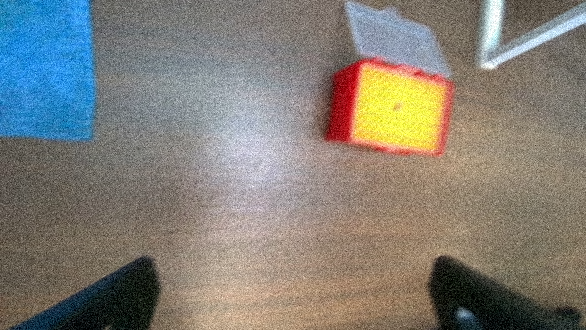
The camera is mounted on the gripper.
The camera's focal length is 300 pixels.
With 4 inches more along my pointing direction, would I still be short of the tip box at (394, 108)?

yes

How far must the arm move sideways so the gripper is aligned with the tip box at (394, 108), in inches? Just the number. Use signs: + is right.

4.0

